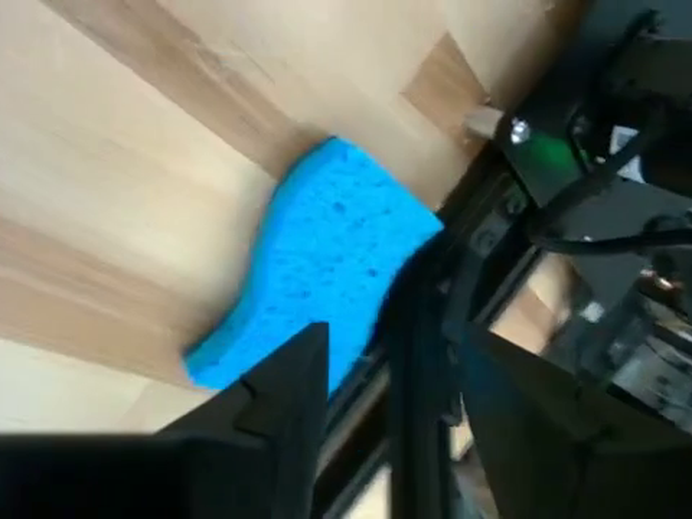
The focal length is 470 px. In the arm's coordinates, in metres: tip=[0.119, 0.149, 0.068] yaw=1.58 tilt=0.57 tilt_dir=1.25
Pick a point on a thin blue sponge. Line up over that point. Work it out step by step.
Thin blue sponge: at (346, 224)
Where the gripper would land: (263, 213)
Error right in the picture ≈ 0.030 m
Error up in the picture ≈ -0.008 m
Picture right, in the arm's axes = (cos(yaw), sin(yaw)) = (cos(1.58), sin(1.58)) = (-0.009, 1.000)
Picture up, in the arm's axes = (-sin(yaw), cos(yaw)) = (-1.000, -0.009)
Move = error right · picture right + error up · picture up = 0.030 · (-0.009, 1.000) + (-0.008) · (-1.000, -0.009) = (0.008, 0.030) m
Goal = tip + move = (0.119, 0.149) + (0.008, 0.030) = (0.127, 0.179) m
Distance to move = √(0.008² + 0.030²) = 0.031 m
Lined up before moving (within 0.02 m)? 0.031 ≥ 0.02, so no
